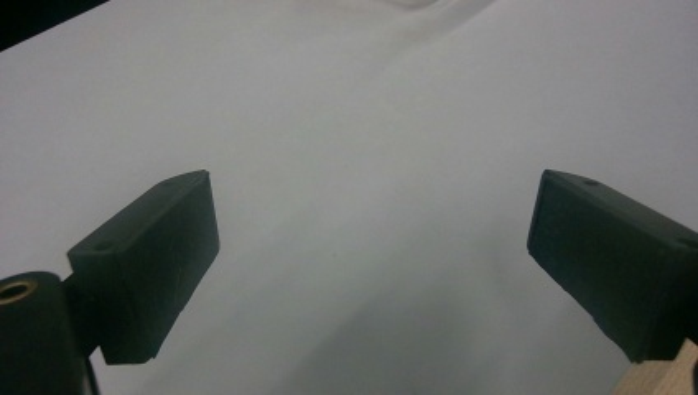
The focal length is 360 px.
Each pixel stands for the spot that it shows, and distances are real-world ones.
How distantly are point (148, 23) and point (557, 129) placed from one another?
0.346 m

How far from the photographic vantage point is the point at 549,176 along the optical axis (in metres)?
0.088

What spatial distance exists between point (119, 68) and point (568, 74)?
0.313 m

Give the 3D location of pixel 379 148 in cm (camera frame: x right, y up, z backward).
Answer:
(1.6, 2.3, -17.3)

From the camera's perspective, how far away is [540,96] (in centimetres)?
17.4

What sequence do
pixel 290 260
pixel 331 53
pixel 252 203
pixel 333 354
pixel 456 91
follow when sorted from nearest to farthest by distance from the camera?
pixel 333 354 < pixel 290 260 < pixel 252 203 < pixel 456 91 < pixel 331 53

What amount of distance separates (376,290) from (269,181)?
0.077 m

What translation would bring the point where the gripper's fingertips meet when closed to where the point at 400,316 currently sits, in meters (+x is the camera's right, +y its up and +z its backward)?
(0.008, -0.035, -0.011)

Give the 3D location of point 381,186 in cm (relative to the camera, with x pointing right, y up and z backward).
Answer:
(1.5, 0.4, -15.9)

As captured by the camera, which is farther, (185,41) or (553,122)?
(185,41)

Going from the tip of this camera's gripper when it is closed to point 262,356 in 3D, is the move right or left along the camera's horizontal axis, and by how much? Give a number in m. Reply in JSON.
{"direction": "left", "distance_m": 0.040}

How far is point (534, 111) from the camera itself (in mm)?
169

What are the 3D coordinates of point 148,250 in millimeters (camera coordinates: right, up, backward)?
(-38, -10, -68)

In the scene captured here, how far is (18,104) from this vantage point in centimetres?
27.1

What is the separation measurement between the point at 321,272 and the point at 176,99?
0.558 feet

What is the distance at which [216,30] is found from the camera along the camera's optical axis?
0.291 meters

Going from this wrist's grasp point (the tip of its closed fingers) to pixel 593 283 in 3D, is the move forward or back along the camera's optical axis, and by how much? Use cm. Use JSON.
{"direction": "back", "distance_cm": 3.6}

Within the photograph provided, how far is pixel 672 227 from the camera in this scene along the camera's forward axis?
67mm

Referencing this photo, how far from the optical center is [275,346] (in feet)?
0.408

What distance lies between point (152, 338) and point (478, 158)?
0.454ft

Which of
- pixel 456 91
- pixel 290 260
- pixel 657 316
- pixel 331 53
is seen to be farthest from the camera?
pixel 331 53

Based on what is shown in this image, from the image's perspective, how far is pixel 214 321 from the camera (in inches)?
5.30

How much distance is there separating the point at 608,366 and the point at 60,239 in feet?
0.765

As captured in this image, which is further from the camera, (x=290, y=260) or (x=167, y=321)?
(x=290, y=260)

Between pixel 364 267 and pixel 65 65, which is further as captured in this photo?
pixel 65 65

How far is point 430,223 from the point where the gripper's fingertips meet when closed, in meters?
0.038

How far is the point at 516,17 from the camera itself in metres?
0.220
